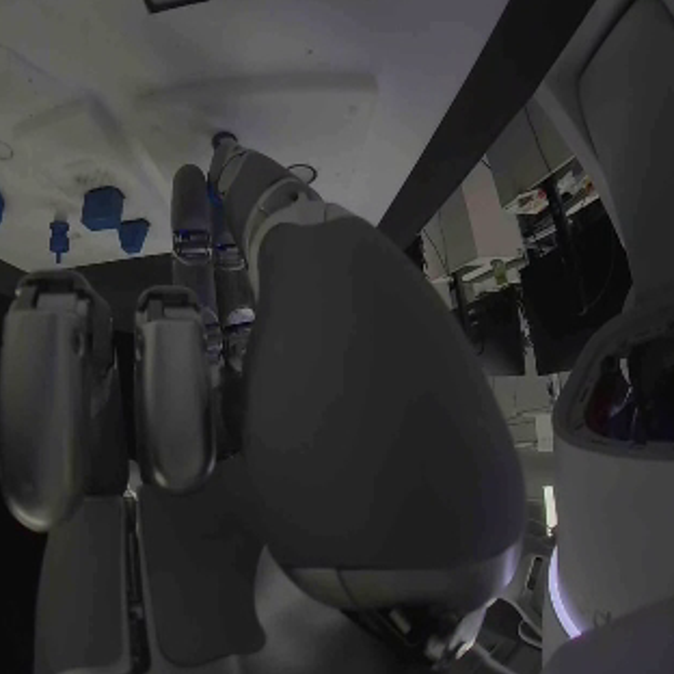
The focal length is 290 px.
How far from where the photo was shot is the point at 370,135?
0.466 feet

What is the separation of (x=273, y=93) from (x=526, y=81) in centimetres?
13.7

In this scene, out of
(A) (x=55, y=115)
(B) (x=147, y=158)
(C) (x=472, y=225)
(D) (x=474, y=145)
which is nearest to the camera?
(A) (x=55, y=115)

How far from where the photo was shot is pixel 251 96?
0.096 metres

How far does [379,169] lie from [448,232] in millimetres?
1421

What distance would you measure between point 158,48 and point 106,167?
0.230ft

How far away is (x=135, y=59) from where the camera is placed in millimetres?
67

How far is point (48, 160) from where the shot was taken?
0.086 meters

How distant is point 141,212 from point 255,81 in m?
0.115

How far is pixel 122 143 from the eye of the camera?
98mm

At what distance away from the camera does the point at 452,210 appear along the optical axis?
138.3 centimetres

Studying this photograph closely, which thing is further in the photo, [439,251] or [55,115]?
[439,251]

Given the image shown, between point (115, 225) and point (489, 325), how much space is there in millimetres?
1641

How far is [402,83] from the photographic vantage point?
0.111 metres

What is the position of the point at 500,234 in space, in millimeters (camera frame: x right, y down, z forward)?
(895, -406, 1409)

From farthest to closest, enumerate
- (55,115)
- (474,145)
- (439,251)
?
1. (439,251)
2. (474,145)
3. (55,115)

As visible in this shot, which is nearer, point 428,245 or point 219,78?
point 219,78

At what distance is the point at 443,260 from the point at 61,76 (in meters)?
1.609

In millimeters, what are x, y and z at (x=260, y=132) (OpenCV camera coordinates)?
(-34, -76, 117)

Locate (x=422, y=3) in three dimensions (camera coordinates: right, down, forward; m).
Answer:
(0.037, -0.094, 0.075)

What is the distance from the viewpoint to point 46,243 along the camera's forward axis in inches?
6.08

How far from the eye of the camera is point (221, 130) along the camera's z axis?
10.9cm
